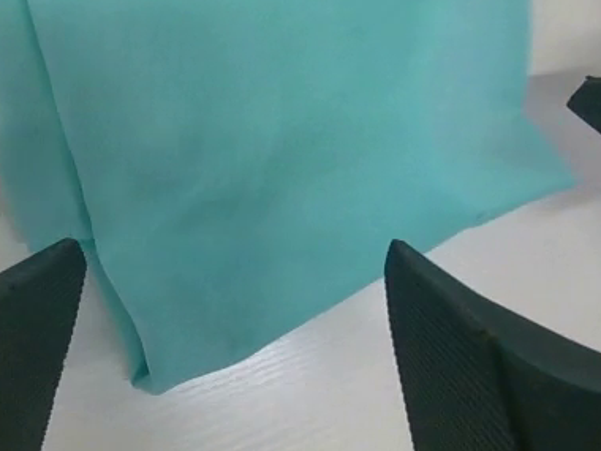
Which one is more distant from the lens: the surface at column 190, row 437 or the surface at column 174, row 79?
the surface at column 190, row 437
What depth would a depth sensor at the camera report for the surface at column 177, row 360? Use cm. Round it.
22 cm
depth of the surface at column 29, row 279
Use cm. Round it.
12 cm
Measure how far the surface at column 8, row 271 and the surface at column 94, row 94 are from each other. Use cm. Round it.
8 cm
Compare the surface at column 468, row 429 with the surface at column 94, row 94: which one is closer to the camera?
the surface at column 468, row 429
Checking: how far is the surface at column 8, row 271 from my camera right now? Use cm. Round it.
12 cm
